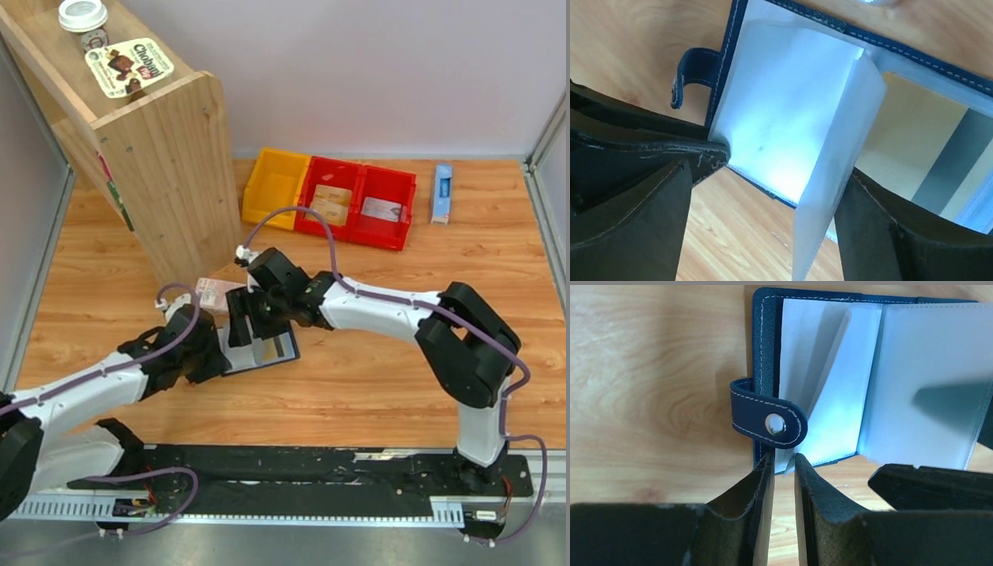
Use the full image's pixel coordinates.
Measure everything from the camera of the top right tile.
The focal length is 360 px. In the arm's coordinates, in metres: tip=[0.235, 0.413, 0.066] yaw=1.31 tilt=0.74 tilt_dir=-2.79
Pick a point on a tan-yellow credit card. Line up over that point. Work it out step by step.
Tan-yellow credit card: pixel (921, 145)
Going straight down, the gripper lands at: (786, 137)
Error right in the picture ≈ 0.062 m
Error up in the picture ≈ 0.003 m
Picture right, in the arm's axes = (cos(yaw), sin(yaw)) = (cos(1.31), sin(1.31)) = (0.258, 0.966)
Picture up, in the arm's axes = (-sin(yaw), cos(yaw)) = (-0.966, 0.258)
Move = error right · picture right + error up · picture up = 0.062 · (0.258, 0.966) + 0.003 · (-0.966, 0.258) = (0.013, 0.061) m
Goal = tip + move = (0.235, 0.413) + (0.013, 0.061) = (0.248, 0.474) m
Length of the move = √(0.013² + 0.061²) = 0.062 m
Lined up before moving (within 0.02 m)? 0.062 ≥ 0.02, so no
